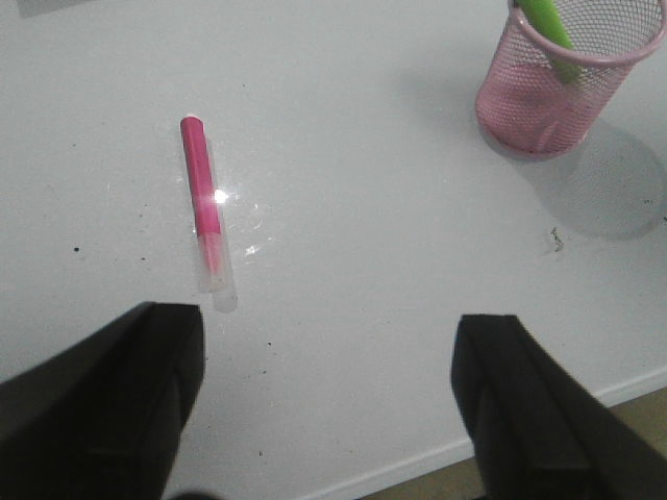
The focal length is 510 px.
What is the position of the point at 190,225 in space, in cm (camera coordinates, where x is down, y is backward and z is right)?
(-0.3, -34.6, -9.7)

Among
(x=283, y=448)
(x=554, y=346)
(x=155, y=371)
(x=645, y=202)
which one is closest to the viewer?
(x=155, y=371)

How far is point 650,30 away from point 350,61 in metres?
0.20

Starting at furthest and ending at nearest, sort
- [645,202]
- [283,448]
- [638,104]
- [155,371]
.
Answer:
1. [638,104]
2. [645,202]
3. [283,448]
4. [155,371]

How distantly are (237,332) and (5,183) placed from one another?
0.20 m

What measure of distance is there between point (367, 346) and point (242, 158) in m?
0.16

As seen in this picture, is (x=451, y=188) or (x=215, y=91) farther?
(x=215, y=91)

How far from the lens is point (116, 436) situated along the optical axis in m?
0.08

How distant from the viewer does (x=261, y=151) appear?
1.216 ft

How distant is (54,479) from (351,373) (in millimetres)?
242

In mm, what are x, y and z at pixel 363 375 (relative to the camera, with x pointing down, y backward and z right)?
(87, -305, 17)

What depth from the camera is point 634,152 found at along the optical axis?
366 mm

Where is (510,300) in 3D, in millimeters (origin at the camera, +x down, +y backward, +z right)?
(45, -323, 110)

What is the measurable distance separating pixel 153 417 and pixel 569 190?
1.101 ft

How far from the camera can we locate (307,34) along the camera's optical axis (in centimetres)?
41.6

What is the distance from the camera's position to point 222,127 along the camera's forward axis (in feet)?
1.25

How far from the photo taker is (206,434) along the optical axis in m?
0.29

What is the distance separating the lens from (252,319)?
319 millimetres

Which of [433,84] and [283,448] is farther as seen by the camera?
[433,84]

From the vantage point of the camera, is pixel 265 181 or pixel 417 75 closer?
pixel 265 181

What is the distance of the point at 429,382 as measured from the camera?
30.3 centimetres

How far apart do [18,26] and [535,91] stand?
15.91 inches

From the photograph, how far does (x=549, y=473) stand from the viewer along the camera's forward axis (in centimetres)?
7.4
